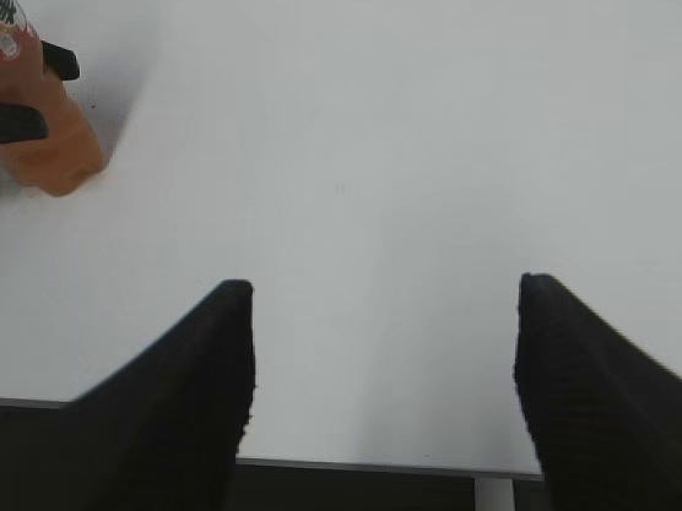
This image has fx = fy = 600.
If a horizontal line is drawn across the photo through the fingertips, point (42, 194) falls above it.
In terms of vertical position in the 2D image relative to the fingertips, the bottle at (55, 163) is further up.
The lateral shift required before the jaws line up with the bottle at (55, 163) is 22.0 cm left.
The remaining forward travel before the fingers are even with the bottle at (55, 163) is 28.8 cm.
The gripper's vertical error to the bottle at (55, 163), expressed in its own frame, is 7.6 cm down.
